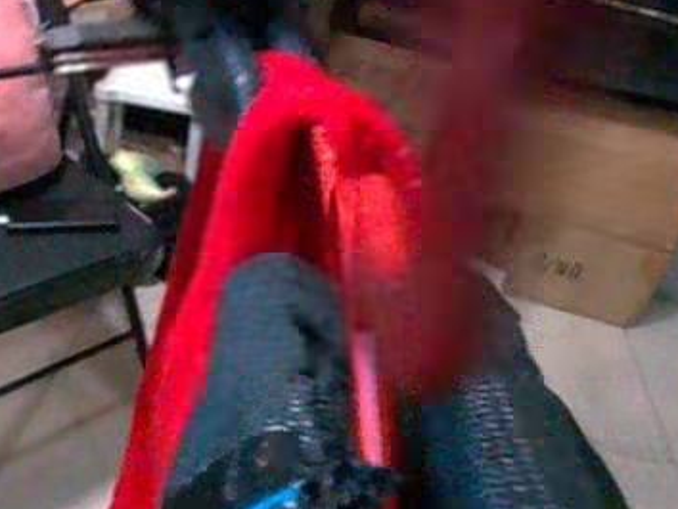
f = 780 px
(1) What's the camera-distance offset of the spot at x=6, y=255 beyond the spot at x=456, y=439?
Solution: 82.0 centimetres
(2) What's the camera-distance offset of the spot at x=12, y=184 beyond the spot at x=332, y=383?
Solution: 87.8 centimetres
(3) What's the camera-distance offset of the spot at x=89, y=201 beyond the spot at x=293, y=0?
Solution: 74.7 centimetres
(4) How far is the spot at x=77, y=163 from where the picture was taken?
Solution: 104.6 centimetres
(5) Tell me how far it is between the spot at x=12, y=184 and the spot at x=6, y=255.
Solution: 11.1 centimetres
